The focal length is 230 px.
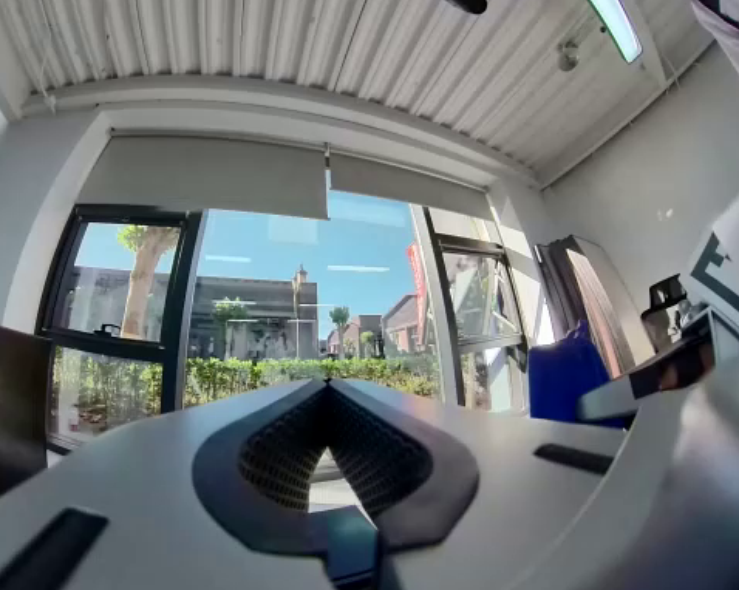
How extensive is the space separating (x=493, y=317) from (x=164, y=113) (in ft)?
10.26

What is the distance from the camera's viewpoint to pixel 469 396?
190.5 centimetres

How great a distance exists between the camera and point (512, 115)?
1.73 meters

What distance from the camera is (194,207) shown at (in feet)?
3.51

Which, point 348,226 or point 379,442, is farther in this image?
point 348,226

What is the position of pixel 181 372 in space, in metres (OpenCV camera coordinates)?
(-0.947, 0.441, 0.957)

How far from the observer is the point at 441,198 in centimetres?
194.0

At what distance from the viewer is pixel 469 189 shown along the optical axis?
7.136 ft

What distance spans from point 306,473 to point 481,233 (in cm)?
260.1

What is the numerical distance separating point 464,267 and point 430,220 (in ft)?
1.79

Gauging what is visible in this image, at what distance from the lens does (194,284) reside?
1079 millimetres

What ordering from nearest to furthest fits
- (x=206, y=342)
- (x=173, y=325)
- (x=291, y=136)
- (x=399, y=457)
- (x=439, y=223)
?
(x=399, y=457) < (x=173, y=325) < (x=206, y=342) < (x=291, y=136) < (x=439, y=223)

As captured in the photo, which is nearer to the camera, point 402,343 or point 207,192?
point 207,192

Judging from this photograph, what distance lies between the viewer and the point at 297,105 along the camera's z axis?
1.26 m

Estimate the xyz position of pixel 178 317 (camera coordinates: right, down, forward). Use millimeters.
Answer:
(-967, 143, 960)

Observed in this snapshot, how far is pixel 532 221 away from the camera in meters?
2.18

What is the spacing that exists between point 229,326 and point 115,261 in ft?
2.77

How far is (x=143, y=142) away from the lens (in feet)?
3.09

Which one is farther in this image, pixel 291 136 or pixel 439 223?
pixel 439 223

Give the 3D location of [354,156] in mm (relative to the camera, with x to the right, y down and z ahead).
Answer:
(-86, -1085, 1645)

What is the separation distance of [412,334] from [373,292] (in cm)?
42.3

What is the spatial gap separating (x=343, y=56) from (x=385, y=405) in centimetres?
198.5

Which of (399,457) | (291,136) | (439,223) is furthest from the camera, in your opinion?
(439,223)
